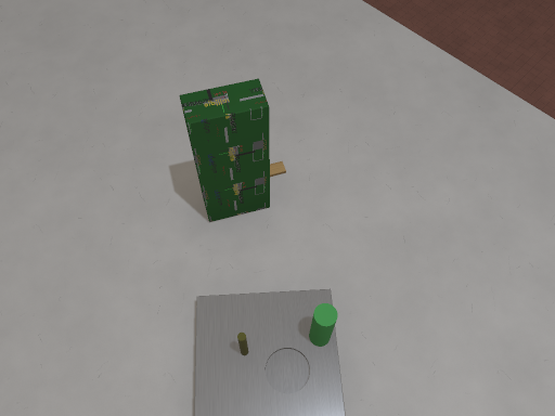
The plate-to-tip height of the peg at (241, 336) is 46 mm.
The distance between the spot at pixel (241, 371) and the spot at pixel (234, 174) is 166 mm.
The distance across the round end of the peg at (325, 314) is 18 mm.
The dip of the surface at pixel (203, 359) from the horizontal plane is 0°.
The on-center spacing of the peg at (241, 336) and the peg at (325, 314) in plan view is 64 mm.
